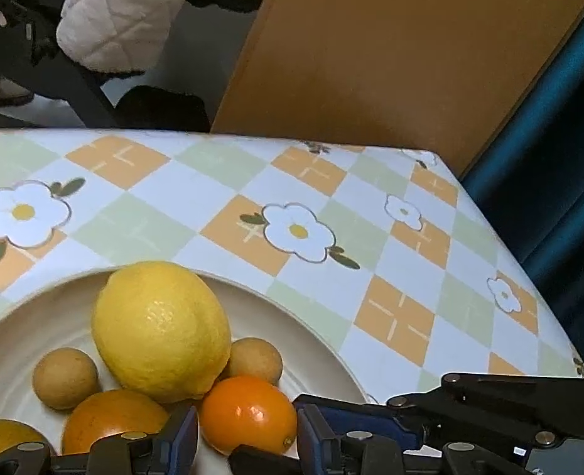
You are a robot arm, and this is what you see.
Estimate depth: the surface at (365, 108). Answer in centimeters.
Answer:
Depth: 53.0cm.
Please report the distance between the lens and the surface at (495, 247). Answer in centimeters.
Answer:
The camera is 44.1cm from the surface at (495, 247).
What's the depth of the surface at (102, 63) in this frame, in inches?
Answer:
The camera is 23.5in from the surface at (102, 63).
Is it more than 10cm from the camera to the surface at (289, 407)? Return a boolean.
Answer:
true
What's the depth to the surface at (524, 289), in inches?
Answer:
About 16.3in from the camera.
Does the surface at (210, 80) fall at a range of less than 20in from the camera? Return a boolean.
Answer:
false
